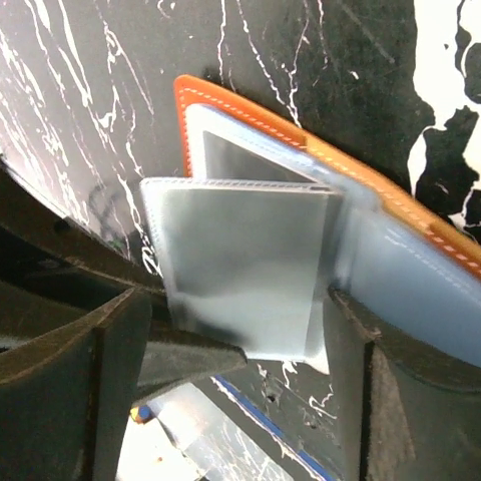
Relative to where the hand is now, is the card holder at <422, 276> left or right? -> right
